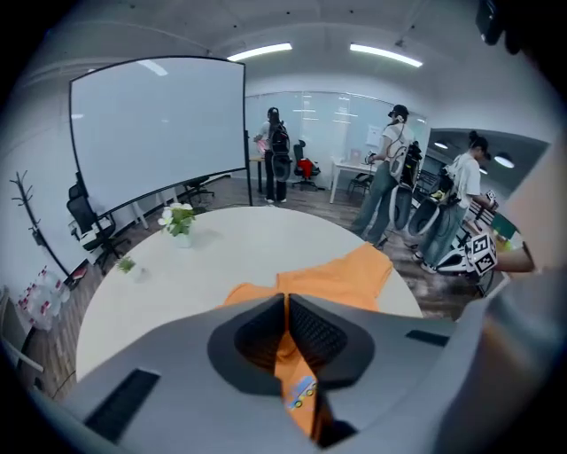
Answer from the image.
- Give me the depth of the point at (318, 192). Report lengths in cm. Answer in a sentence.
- Measured from the camera, the point at (318, 192) is 298.7 cm away.
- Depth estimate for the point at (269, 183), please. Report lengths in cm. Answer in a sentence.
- Seen from the camera, the point at (269, 183) lies at a depth of 234.7 cm.
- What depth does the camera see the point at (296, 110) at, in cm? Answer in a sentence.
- The camera sees the point at (296, 110) at a depth of 249.7 cm.
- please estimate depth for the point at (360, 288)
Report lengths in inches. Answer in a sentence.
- The estimated depth of the point at (360, 288) from the camera is 11.0 in.
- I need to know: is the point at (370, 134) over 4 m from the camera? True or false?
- False.
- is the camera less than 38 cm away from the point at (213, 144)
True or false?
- False.
